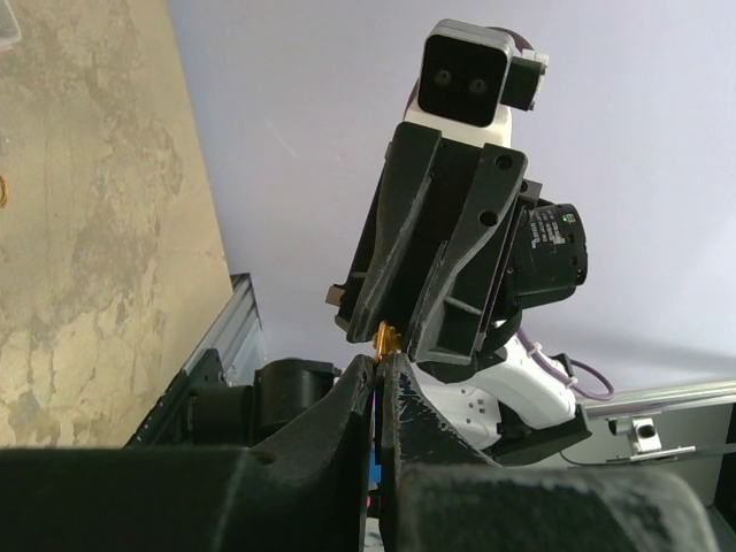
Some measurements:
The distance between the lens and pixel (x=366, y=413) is 9.9 cm.
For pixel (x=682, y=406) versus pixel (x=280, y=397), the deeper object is pixel (x=682, y=406).
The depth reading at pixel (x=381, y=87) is 67.5 cm.
